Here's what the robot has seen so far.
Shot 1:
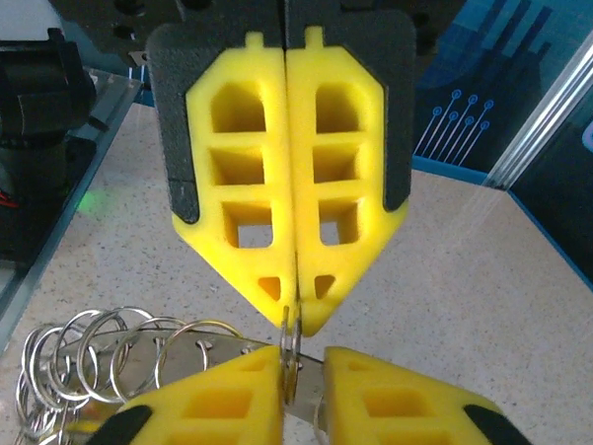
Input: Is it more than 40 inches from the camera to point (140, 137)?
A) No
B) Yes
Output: A
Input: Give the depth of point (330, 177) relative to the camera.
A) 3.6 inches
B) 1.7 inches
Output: A
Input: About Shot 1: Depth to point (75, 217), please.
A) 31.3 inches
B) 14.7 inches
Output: B
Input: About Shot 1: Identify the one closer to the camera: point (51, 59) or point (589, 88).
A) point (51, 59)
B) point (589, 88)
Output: A
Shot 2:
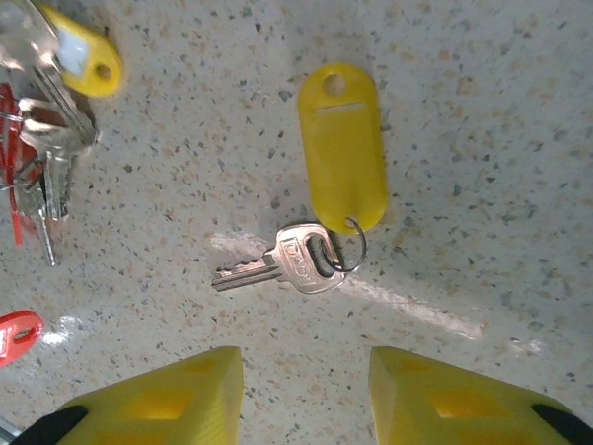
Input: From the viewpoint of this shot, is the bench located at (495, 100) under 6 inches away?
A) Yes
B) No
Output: A
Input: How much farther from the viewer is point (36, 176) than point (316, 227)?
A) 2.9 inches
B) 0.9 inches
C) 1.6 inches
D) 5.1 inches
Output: C
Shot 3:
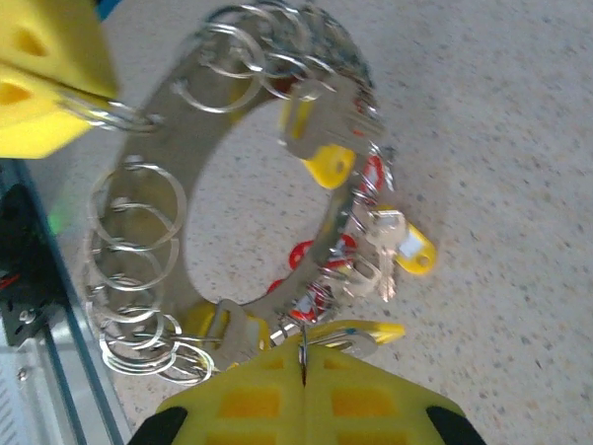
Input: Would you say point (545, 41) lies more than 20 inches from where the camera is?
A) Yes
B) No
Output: B
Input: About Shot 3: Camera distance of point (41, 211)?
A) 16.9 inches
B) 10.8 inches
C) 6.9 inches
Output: A
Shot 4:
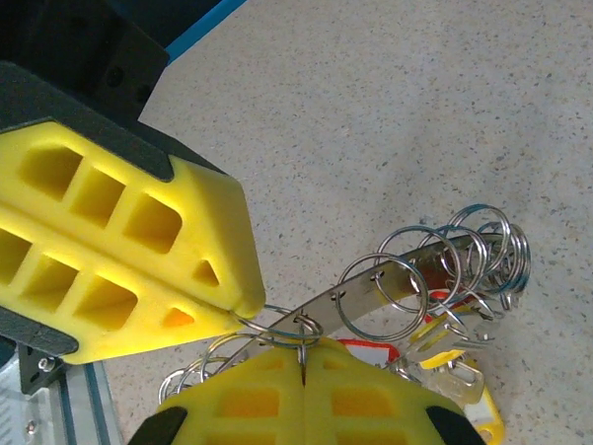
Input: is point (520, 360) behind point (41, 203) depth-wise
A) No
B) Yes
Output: B
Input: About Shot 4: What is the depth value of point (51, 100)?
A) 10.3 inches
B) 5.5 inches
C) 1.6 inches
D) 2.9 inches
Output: D
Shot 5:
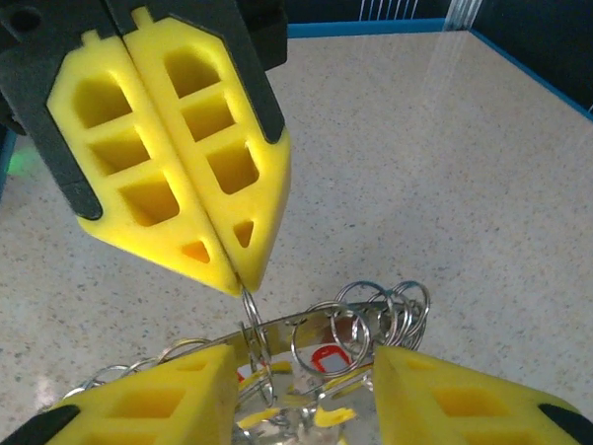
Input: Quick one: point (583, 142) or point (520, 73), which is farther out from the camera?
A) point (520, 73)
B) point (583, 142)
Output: A
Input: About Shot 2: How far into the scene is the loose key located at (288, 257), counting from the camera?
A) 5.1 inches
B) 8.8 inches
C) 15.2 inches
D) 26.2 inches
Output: A
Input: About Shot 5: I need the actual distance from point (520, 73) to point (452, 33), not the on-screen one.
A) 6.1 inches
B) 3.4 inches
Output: A
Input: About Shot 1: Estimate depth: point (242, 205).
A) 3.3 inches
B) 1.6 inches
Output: A
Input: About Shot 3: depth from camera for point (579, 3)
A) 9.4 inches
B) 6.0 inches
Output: A
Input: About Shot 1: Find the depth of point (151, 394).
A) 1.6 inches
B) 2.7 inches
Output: B
